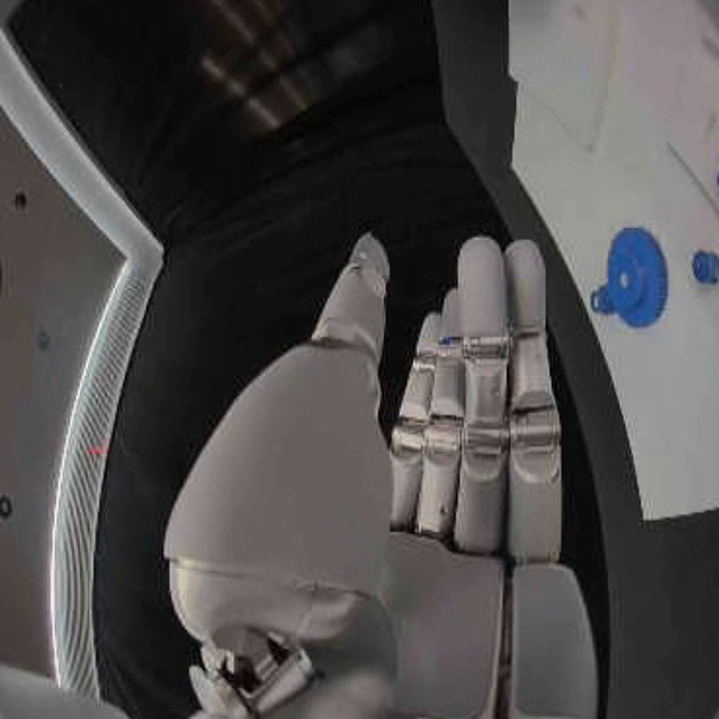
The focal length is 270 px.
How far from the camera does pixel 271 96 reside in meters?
0.947

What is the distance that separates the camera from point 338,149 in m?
1.137

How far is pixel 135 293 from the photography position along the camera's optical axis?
136.9cm

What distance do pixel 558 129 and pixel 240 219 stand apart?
140.4cm

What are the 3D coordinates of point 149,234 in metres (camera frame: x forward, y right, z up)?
(1.480, -1.493, 0.730)

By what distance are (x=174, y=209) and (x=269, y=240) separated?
3.025 ft

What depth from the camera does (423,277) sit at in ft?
2.514

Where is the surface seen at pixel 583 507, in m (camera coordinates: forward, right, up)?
(0.368, 0.430, -0.221)

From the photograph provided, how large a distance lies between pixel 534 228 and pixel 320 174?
1.072m

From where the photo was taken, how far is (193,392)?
972mm

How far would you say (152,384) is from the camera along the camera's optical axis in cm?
111.5

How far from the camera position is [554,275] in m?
0.275

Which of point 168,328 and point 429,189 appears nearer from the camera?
point 429,189

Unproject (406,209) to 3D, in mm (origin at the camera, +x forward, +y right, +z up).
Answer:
(878, 163, 424)

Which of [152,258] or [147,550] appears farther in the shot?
[152,258]

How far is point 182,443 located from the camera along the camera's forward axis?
913mm

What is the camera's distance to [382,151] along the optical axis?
103.3cm

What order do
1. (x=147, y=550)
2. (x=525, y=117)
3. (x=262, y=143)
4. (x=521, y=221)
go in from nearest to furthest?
(x=525, y=117)
(x=521, y=221)
(x=147, y=550)
(x=262, y=143)

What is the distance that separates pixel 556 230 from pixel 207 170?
1610mm

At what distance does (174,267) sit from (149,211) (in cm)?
43.0

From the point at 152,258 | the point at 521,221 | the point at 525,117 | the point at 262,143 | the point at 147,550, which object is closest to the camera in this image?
the point at 525,117

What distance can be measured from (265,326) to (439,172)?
789mm

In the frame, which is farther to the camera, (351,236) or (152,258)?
(152,258)
